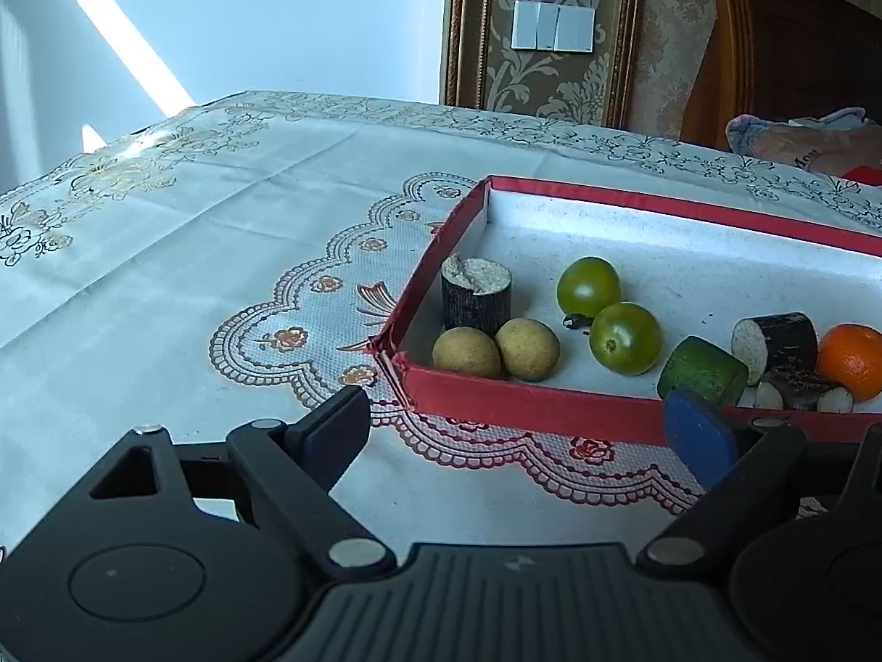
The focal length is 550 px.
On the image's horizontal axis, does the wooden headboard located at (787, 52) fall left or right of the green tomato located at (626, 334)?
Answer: right
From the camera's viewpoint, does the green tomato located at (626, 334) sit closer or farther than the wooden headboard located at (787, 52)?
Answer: closer
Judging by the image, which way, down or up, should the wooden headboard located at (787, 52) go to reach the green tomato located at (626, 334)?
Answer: down
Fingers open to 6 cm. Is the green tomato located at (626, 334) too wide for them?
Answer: no
